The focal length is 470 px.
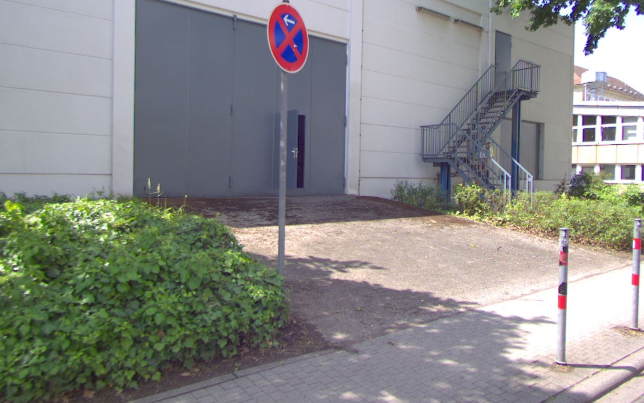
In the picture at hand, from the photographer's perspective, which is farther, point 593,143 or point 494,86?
point 593,143

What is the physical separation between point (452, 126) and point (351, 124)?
180 inches

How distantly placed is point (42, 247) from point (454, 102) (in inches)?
580

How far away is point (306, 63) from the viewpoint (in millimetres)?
4245

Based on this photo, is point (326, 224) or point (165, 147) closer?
point (326, 224)

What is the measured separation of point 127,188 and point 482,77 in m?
12.7

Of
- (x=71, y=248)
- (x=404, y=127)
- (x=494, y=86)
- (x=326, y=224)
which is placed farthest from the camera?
(x=494, y=86)

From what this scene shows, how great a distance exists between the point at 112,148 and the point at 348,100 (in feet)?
21.2

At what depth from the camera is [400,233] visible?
825cm

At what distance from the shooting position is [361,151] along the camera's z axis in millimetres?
13621

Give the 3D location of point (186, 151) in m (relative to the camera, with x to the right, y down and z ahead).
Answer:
(-3.05, -1.09, 10.54)

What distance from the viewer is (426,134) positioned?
49.7ft

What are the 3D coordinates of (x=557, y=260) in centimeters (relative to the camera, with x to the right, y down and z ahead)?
(359, 86, 732)

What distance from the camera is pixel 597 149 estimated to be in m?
32.1

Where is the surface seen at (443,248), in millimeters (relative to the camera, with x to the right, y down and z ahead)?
(1897, 697, 7469)

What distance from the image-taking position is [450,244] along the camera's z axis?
775cm

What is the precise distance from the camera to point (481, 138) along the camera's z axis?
14.4 m

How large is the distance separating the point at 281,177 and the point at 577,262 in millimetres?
6975

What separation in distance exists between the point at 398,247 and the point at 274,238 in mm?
1892

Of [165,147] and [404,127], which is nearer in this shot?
[165,147]

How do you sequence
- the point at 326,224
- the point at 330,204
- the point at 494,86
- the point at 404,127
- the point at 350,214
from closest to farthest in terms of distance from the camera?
the point at 326,224 < the point at 350,214 < the point at 330,204 < the point at 404,127 < the point at 494,86

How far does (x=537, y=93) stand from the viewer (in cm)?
1890

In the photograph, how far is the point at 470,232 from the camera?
8.92 m
